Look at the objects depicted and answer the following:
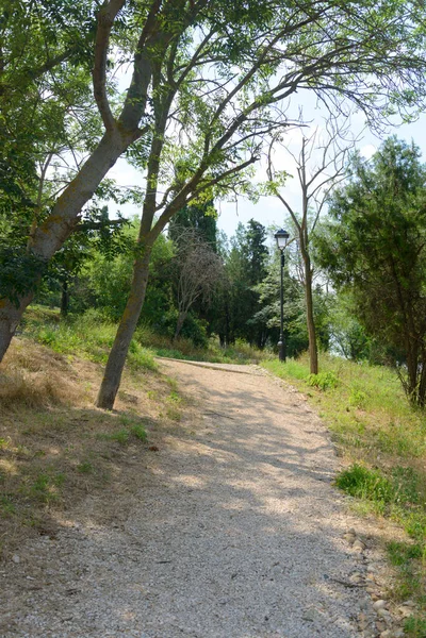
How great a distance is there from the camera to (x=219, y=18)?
6.43 m

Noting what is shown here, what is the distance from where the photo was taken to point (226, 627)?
3215mm

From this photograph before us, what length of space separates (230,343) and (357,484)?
28522 mm

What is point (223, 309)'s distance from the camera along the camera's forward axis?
36.3 metres

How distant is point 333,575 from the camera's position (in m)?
4.07

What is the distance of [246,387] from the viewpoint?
13695mm

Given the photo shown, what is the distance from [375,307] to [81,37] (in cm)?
891

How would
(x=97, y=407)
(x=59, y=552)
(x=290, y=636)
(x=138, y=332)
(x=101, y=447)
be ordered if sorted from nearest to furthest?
(x=290, y=636)
(x=59, y=552)
(x=101, y=447)
(x=97, y=407)
(x=138, y=332)

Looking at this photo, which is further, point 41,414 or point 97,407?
point 97,407

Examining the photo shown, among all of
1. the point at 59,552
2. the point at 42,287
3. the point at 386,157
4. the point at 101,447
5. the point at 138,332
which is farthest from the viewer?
the point at 138,332

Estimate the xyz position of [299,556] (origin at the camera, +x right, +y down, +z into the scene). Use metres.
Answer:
(0.70, 1.93, 4.36)

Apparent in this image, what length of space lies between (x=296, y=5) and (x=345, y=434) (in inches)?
265

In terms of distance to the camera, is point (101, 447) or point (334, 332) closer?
point (101, 447)

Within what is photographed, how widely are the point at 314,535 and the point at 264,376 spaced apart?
37.8 feet

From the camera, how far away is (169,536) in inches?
178

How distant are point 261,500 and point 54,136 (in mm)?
5601

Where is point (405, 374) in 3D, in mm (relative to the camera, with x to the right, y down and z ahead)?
(5105, 1485, 14273)

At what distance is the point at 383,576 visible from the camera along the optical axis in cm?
412

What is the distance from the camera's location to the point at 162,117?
30.0 feet

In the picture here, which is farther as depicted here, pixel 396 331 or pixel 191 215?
pixel 191 215

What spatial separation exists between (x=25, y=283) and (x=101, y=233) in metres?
2.06

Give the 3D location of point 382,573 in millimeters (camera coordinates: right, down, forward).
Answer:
(1319, 1980, 4172)

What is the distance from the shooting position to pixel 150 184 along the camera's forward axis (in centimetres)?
971
